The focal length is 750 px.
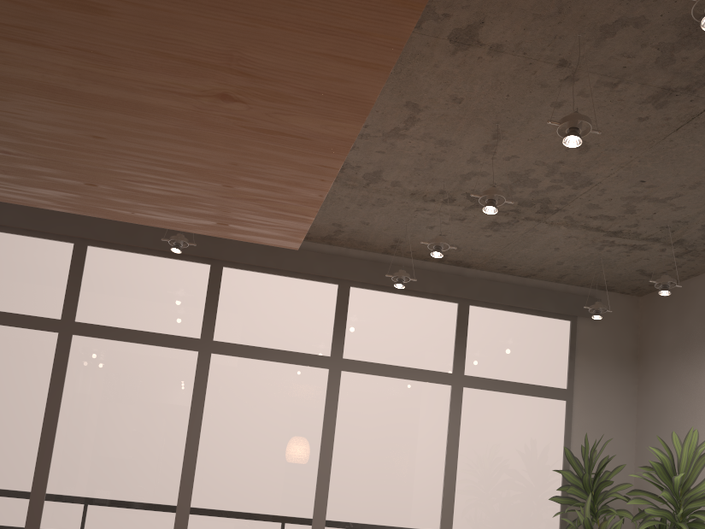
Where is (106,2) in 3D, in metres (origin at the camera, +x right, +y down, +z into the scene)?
(-0.60, -0.63, 1.92)

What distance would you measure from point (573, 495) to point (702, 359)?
1417mm

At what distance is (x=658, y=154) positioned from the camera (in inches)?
161

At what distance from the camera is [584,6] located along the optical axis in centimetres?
300

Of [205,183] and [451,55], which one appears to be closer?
[205,183]

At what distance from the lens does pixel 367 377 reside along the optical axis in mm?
5936

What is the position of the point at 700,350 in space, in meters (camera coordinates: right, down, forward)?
(2.65, 0.66, 5.72)

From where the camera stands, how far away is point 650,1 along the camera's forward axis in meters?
2.93

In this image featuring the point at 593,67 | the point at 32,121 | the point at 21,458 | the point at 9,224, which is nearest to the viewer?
the point at 32,121

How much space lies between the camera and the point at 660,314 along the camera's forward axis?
6319 millimetres

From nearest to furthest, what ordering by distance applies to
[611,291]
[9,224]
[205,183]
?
[205,183]
[9,224]
[611,291]

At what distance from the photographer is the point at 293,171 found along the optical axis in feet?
9.15

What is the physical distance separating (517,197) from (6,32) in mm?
3371

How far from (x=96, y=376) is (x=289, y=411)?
145 centimetres

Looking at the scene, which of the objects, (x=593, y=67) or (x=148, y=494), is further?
(x=148, y=494)

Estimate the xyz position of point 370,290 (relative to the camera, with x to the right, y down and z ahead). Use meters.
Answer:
(0.15, 0.21, 6.13)

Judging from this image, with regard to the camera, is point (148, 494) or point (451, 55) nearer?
point (451, 55)

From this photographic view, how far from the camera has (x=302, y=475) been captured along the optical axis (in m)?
5.63

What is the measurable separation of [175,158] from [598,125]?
2.16 metres

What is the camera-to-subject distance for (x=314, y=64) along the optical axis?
2.09 meters

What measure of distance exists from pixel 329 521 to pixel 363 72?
14.0 feet

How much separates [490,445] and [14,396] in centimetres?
365

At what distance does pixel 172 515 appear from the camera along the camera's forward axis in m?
5.35
